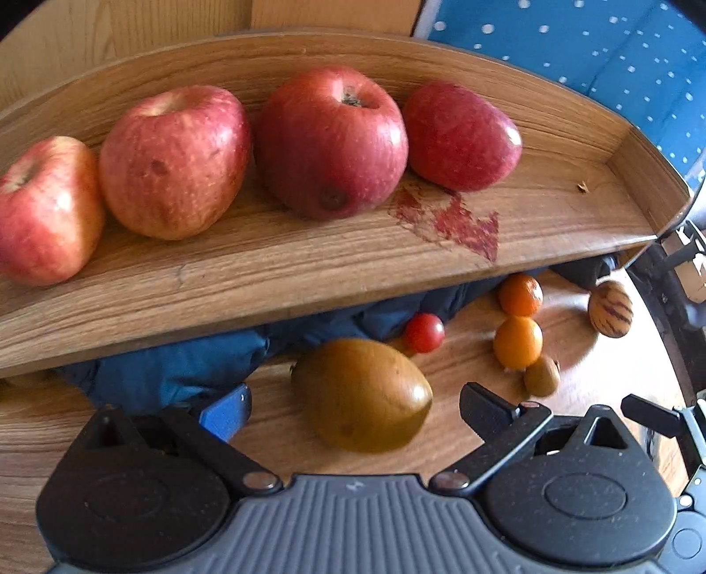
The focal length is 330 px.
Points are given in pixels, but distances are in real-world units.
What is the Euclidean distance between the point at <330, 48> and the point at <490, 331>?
~0.200 m
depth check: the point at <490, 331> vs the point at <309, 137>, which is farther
the point at <490, 331>
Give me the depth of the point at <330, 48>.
~0.122 m
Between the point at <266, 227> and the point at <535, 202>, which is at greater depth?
the point at <535, 202>
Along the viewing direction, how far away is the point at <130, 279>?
~0.112 m
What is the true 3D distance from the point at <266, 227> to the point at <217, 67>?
~0.084 m
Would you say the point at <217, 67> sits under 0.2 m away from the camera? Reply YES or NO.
YES
